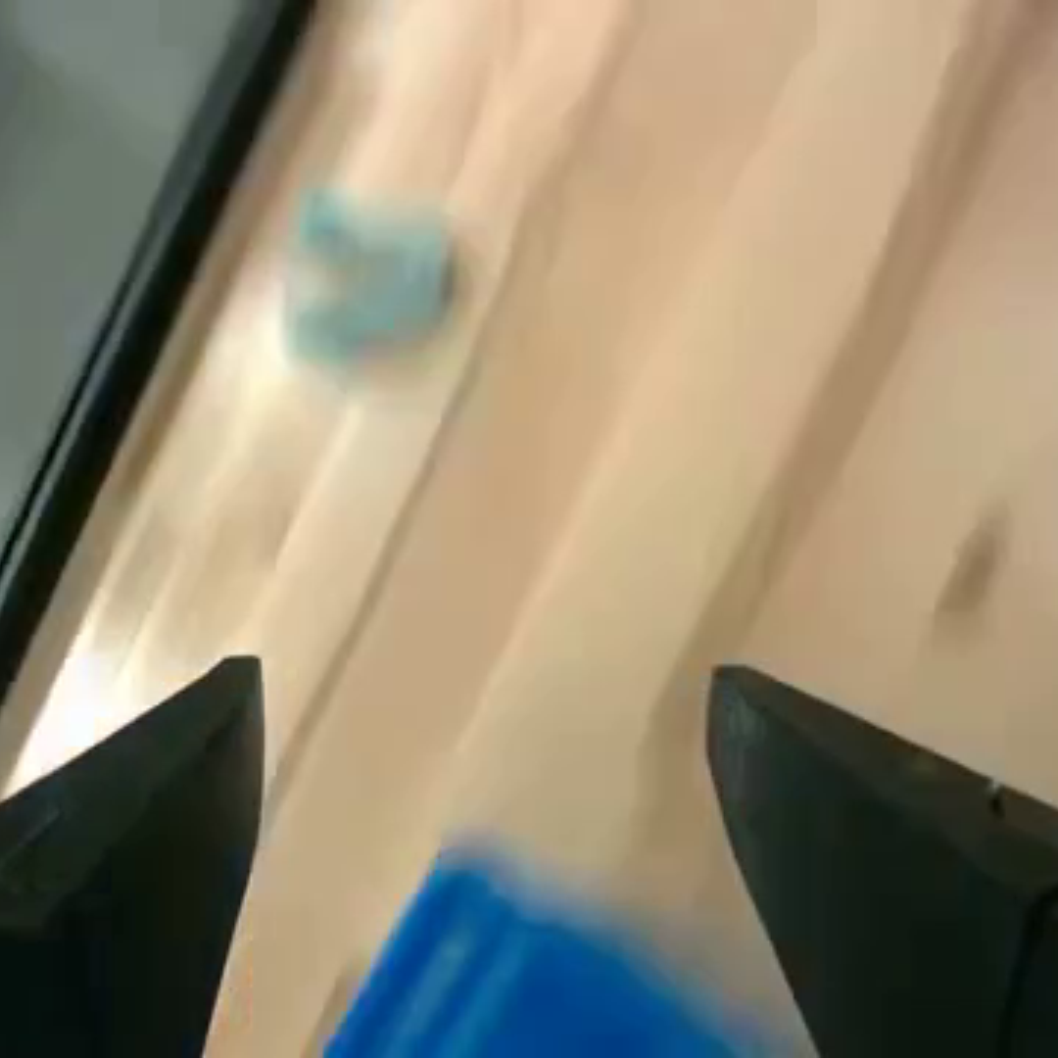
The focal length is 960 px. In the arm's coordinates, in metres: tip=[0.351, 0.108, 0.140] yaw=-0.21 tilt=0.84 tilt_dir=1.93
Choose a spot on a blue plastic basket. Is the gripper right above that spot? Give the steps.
Blue plastic basket: at (556, 971)
Going straight down, the gripper lands at: (790, 796)
Gap right in the picture ≈ -0.060 m
Gap up in the picture ≈ -0.044 m
Picture right, in the arm's axes = (cos(yaw), sin(yaw)) = (cos(-0.21), sin(-0.21)) = (0.978, -0.208)
Picture up, in the arm's axes = (-sin(yaw), cos(yaw)) = (0.208, 0.978)
Move = gap right · picture right + gap up · picture up = -0.060 · (0.978, -0.208) + (-0.044) · (0.208, 0.978) = (-0.068, -0.031) m
Goal = tip + move = (0.351, 0.108) + (-0.068, -0.031) = (0.283, 0.077) m
Length of the move = √((-0.068)² + (-0.031)²) = 0.075 m
Lined up (within 0.02 m)? 0.075 ≥ 0.02, so no
